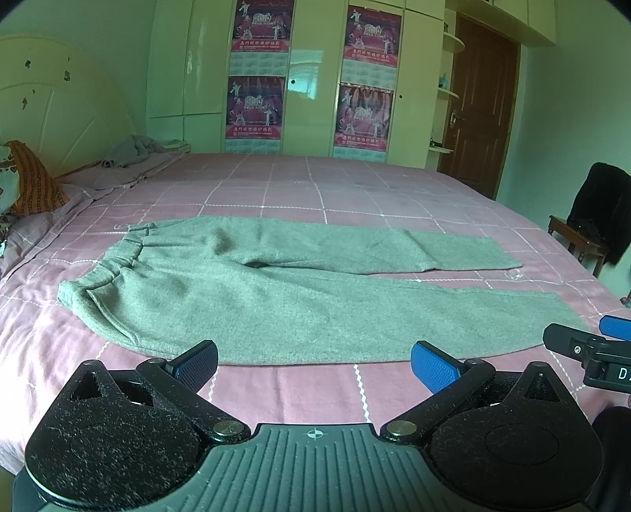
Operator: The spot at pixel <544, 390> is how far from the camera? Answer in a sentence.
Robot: The camera depth at the spot at pixel <544, 390> is 2.7 inches.
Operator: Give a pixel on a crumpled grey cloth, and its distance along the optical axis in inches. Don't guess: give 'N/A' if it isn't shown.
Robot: <134, 151>, 43.6 inches
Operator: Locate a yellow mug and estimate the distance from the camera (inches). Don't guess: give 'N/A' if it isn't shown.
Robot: N/A
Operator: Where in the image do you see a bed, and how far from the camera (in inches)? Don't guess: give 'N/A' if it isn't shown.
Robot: <316, 189>, 36.9 inches
